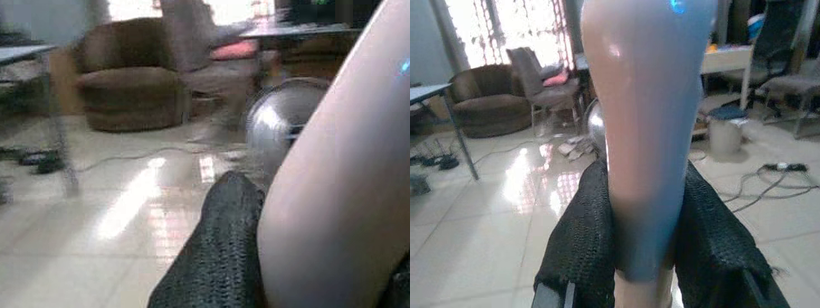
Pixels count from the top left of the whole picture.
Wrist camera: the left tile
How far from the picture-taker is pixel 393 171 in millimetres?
59

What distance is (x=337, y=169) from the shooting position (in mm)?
62

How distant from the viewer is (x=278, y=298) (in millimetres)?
68

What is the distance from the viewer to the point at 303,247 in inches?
2.54

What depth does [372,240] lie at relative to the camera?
6.0 cm

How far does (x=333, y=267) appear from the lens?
6.3 cm

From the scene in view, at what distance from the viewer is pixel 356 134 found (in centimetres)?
6.1

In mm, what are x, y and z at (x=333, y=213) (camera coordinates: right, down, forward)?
(18, 8, 61)

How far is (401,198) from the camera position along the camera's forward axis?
0.059 m

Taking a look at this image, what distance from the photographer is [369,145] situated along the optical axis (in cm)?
5.9
